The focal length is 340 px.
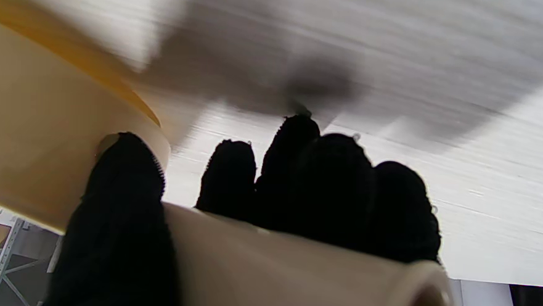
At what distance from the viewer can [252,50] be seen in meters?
0.10

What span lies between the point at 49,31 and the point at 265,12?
7.9 cm

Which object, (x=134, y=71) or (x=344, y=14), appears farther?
(x=134, y=71)

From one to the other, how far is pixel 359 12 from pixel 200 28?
0.04m

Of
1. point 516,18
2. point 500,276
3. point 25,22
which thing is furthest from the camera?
point 500,276

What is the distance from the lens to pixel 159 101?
0.15m

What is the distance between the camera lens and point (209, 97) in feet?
0.43

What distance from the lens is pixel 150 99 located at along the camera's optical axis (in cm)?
14.5

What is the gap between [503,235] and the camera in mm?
242

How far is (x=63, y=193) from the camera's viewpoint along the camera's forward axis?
9.1 centimetres

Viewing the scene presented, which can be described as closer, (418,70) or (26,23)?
(418,70)

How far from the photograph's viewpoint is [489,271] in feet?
1.45

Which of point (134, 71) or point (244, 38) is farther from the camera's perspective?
point (134, 71)

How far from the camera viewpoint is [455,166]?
0.14m

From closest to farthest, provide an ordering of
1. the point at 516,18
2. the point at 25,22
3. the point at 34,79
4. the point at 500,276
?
1. the point at 516,18
2. the point at 34,79
3. the point at 25,22
4. the point at 500,276

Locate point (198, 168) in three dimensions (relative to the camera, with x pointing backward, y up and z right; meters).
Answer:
(-0.222, -0.010, -0.048)

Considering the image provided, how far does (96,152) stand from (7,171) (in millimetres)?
26

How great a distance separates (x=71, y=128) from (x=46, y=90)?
1.1 cm

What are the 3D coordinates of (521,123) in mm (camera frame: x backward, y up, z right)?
(-101, 9, 76)

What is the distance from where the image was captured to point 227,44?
0.317 feet

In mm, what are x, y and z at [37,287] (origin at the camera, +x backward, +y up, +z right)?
(-679, -270, -468)

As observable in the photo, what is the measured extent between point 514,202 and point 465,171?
0.05m

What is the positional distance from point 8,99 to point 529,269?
464mm
